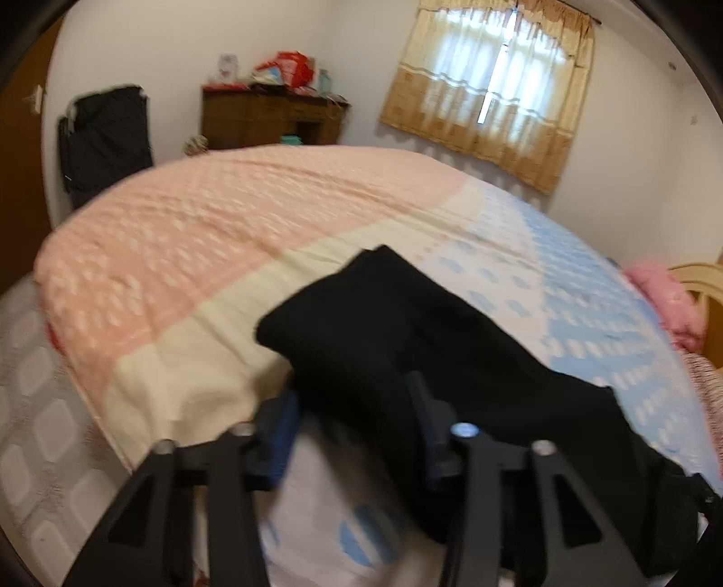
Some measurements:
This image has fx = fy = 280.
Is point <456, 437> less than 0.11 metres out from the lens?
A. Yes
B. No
A
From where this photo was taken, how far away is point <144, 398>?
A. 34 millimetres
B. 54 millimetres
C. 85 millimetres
C
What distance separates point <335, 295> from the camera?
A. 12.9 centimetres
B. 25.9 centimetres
A
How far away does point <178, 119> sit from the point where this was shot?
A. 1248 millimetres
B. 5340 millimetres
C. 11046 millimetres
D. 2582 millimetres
A
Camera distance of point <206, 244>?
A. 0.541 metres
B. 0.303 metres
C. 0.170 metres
C
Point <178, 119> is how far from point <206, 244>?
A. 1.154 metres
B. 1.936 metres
B
